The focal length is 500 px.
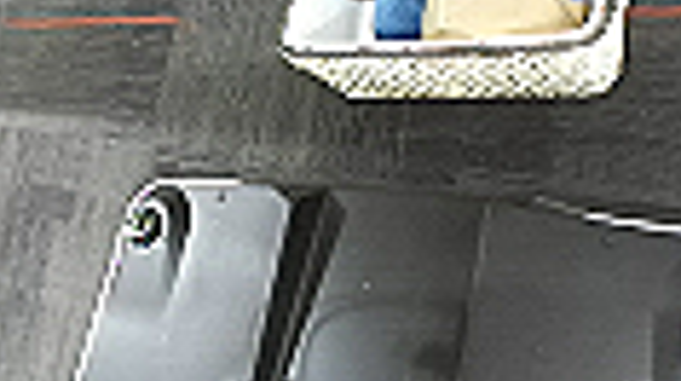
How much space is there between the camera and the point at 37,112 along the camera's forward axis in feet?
3.919

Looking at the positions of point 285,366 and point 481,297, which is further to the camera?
point 285,366

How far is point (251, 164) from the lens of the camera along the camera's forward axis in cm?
86.9

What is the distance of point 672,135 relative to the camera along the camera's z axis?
21.83 inches

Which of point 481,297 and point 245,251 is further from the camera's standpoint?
point 245,251

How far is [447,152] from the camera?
69.4 cm

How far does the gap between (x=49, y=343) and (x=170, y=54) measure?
0.628 metres

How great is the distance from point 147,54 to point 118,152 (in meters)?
0.205

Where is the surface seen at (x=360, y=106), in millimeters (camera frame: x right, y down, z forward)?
(32, -129, 772)

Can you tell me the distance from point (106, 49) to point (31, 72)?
0.265m

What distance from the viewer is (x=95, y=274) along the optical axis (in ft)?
3.380

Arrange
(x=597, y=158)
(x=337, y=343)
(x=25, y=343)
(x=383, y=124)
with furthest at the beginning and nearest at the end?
(x=25, y=343) > (x=383, y=124) > (x=597, y=158) > (x=337, y=343)

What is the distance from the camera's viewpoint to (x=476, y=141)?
2.215 ft

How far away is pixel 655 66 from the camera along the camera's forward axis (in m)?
0.571

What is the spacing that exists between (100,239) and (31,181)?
28.2 centimetres

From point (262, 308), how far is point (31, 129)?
0.987 metres

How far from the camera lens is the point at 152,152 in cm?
99.2

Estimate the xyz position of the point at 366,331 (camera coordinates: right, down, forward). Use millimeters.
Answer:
(24, 127, 460)

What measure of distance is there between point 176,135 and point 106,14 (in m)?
0.373

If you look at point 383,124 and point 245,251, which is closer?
point 245,251

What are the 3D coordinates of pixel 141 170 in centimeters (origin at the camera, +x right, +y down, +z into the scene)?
(-38.1, -4.0, 100.0)

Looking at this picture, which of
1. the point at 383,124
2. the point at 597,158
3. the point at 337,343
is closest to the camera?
the point at 337,343

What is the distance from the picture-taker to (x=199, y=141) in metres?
0.935
